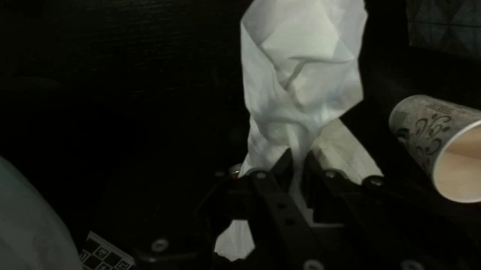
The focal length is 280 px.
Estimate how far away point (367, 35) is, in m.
0.30
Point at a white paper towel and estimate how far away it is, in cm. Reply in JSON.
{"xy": [301, 34], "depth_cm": 12.8}
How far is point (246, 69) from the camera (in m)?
0.14
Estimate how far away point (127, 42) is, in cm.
30.5
